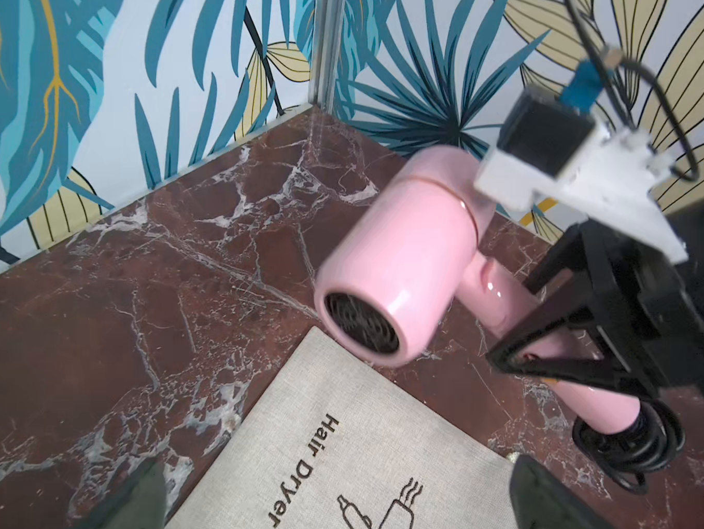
Which way do you shift the gripper sideways to widen the gap between it and the pale pink hair dryer located at column 400, row 265?

left

Imagine the robot picked up the beige pouch located at column 324, row 475 and placed it at the pale pink hair dryer located at column 400, row 265. Would it have moved the object closer to the camera or farther from the camera?

closer

To get to the pale pink hair dryer located at column 400, row 265, does the beige pouch located at column 324, row 475 need to travel up or down in the frame?

up

From the gripper, is the beige pouch located at column 324, row 475 toward the left or right edge of the image?

left

